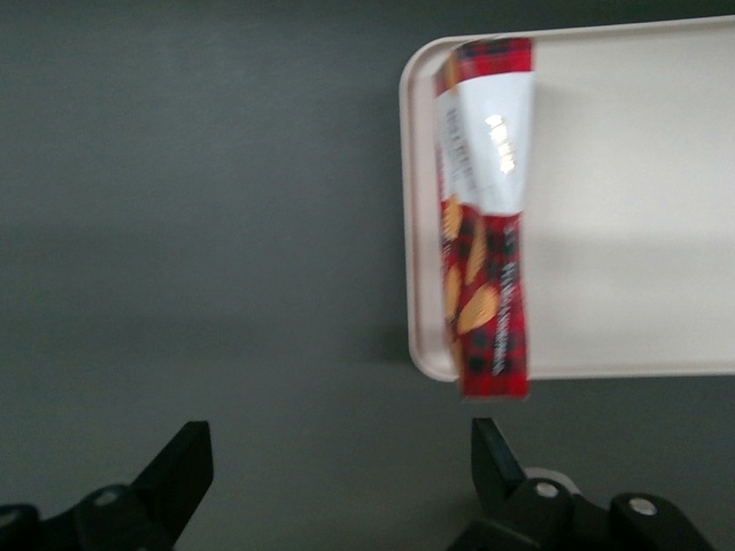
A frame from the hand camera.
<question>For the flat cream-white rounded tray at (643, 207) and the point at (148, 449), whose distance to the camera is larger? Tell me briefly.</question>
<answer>the point at (148, 449)</answer>
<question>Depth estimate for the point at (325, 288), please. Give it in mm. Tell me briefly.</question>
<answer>Approximately 372 millimetres.</answer>
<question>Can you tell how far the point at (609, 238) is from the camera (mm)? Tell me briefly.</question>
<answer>Approximately 347 millimetres.</answer>
